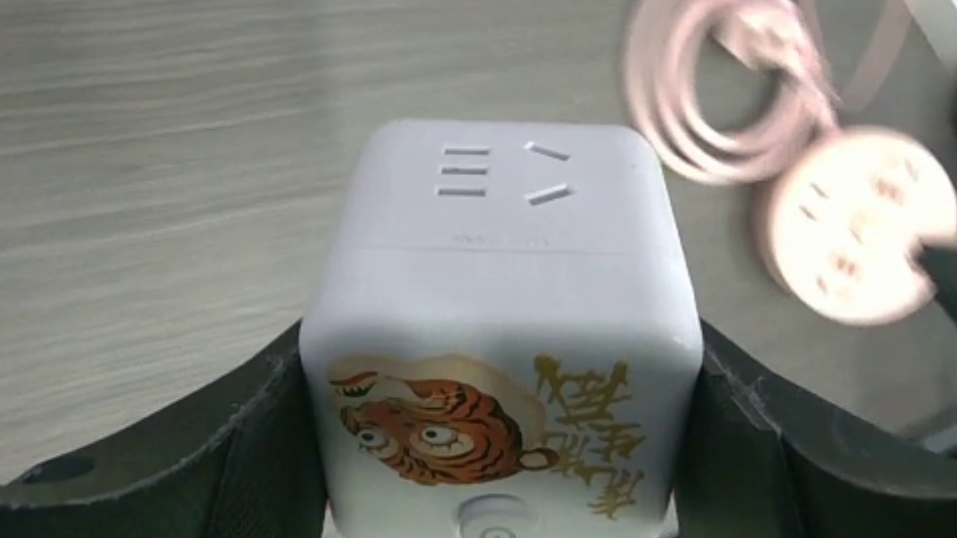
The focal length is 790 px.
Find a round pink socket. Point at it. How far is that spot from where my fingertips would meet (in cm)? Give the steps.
Where the fingertips would meet: pixel (509, 314), depth ≈ 14.9 cm
Round pink socket: pixel (843, 221), depth ≈ 40.9 cm
Forward = object depth − fingertip depth = 40.9 − 14.9 = 26.0 cm
Right of the fingertips ≈ 16.8 cm
Down from the fingertips ≈ -1.6 cm
Distance = √(forward² + right² + down²) = √(26.0² + 16.8² + (-1.6)²) = 31.0 cm
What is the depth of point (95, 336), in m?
0.289
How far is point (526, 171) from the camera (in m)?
0.133
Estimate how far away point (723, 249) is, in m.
0.427
